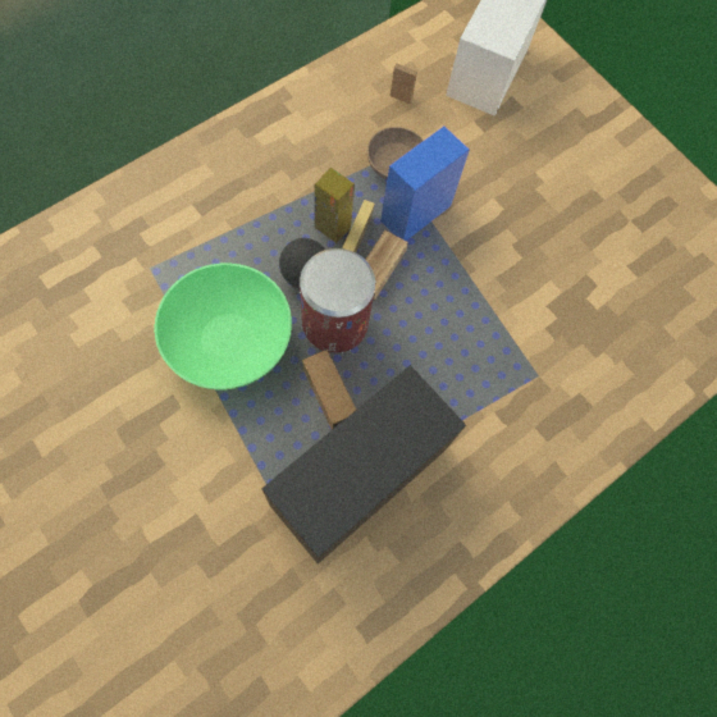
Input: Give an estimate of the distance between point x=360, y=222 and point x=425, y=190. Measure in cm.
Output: 9.5
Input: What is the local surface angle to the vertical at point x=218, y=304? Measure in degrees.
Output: 60
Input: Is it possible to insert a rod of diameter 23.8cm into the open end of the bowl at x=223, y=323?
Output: no
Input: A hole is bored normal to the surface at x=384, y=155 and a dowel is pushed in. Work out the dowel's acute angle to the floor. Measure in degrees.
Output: 89
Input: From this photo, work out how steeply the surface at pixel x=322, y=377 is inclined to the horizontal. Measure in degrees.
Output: 0
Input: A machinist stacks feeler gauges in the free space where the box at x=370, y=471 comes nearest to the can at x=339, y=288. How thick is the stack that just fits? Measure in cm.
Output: 7.3
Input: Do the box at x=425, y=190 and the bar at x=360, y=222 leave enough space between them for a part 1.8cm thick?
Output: no
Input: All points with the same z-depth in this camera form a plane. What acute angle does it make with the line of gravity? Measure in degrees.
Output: 70
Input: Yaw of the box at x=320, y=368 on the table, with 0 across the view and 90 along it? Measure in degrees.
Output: 64
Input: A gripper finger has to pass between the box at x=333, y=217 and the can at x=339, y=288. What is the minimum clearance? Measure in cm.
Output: 6.4
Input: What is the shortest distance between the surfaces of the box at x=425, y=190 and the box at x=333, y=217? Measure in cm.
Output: 3.6
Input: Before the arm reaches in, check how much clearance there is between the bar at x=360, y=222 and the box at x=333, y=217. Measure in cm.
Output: 0.5
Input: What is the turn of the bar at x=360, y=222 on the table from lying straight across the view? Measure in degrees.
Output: 69
